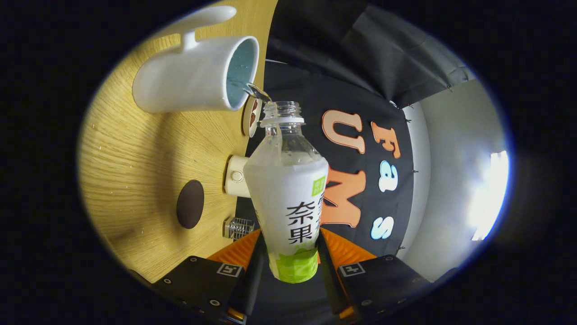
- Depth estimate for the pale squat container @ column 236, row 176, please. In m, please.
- It's roughly 0.336 m from the lens.
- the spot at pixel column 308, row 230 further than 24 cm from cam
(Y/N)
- N.
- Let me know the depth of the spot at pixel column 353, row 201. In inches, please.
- Depth: 27.3 in.
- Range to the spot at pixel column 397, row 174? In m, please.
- That's 0.808 m.
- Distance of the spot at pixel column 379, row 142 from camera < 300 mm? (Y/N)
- N.
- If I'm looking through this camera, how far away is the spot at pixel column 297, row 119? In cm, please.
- It's 8.8 cm away.
